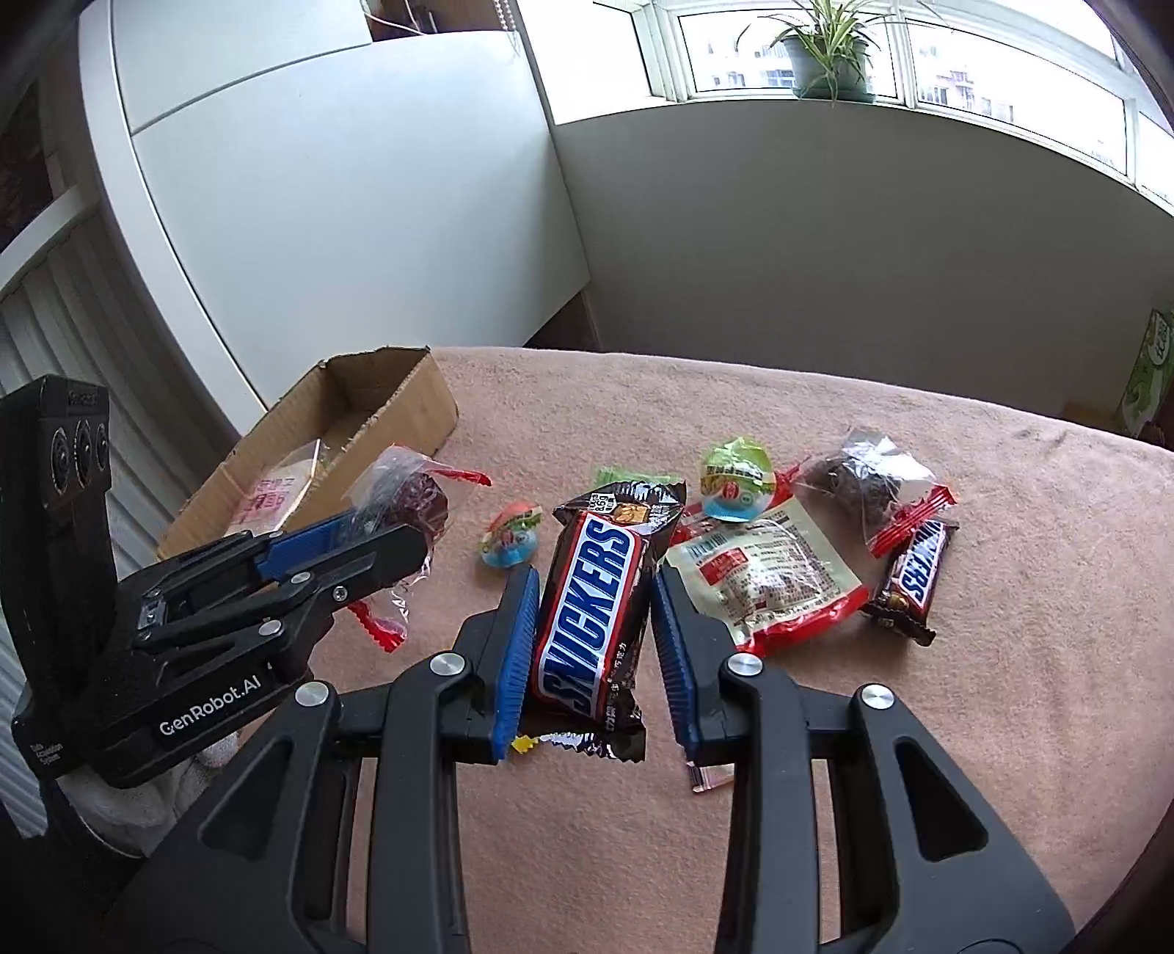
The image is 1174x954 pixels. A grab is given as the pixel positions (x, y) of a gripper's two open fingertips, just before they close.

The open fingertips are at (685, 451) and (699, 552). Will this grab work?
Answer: No

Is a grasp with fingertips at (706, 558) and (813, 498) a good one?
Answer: No

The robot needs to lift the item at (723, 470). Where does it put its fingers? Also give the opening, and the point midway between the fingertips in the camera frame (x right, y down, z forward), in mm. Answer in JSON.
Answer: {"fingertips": [[682, 495], [792, 489]], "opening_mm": 60, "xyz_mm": [79, 15, 231]}

